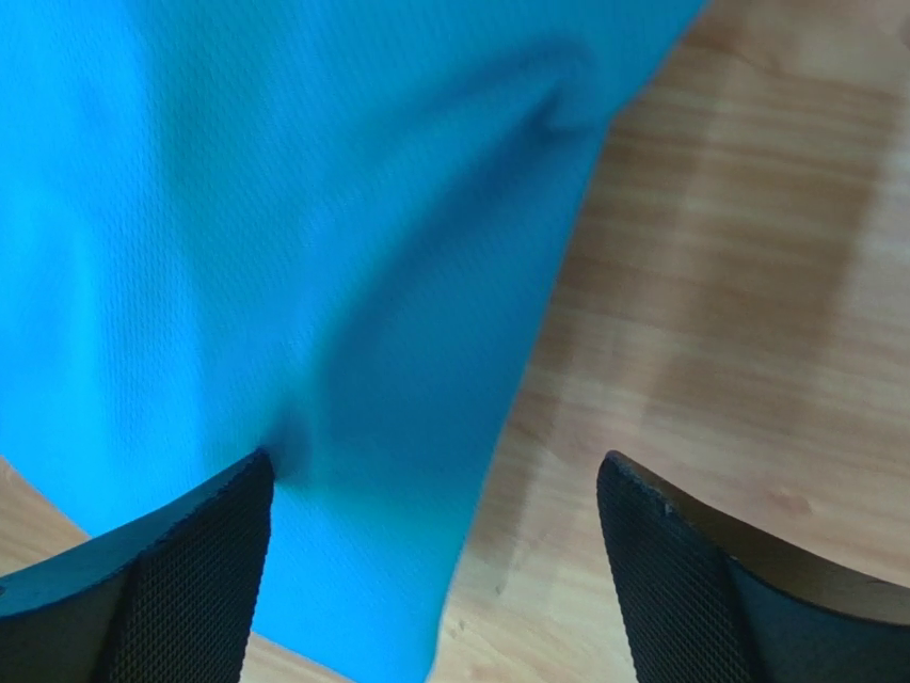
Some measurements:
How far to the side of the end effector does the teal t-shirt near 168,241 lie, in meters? 0.055m to the left
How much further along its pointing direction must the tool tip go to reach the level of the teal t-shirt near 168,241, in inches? 1.1in
